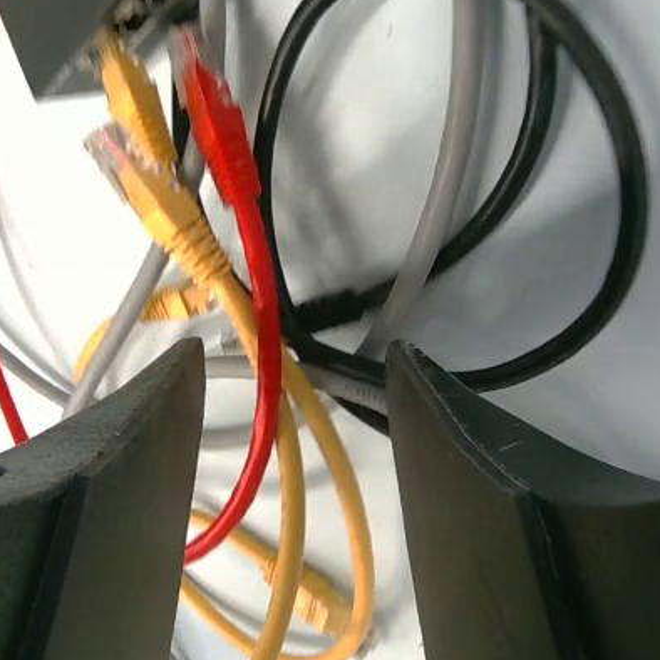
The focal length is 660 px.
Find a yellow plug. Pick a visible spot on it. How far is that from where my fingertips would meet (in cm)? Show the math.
Where the fingertips would meet: at (293, 353), depth ≈ 14.9 cm
Yellow plug: at (133, 94), depth ≈ 16.8 cm
Ahead = object depth − fingertip depth = 16.8 − 14.9 = 1.9 cm
Right of the fingertips ≈ -4.1 cm
Down from the fingertips ≈ -6.4 cm
Distance = √(ahead² + right² + down²) = √(1.9² + (-4.1)² + (-6.4)²) = 7.8 cm
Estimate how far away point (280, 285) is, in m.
0.17
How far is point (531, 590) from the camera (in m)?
0.06
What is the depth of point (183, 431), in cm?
12.2
